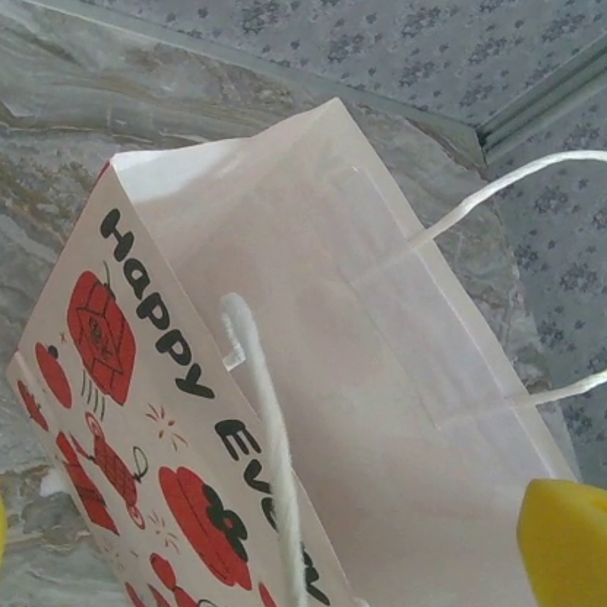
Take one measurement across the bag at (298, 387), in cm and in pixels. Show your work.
Physical size ~ 23.7 cm
Edge pixels: (37, 305), (570, 473)
Apparent size = sqrt((570 - 37)**2 + (473 - 305)**2) = 559 px
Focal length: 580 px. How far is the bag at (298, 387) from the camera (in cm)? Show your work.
Distance = focal length * physical size / apparent size = 580 * 23.7 / 559 = 24.6 cm
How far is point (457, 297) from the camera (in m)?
0.232
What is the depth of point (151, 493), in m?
0.257
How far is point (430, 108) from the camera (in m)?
0.796
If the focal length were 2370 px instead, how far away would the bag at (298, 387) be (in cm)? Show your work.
Distance = focal length * physical size / apparent size = 2370 * 23.7 / 559 = 100.5 cm
